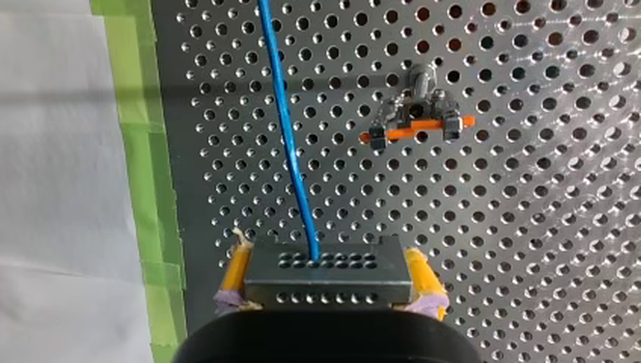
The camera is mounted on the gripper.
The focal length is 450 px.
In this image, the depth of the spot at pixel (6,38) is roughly 374mm.
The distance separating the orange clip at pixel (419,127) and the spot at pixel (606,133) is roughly 205mm.
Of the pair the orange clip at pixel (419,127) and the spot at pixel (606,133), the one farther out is the spot at pixel (606,133).
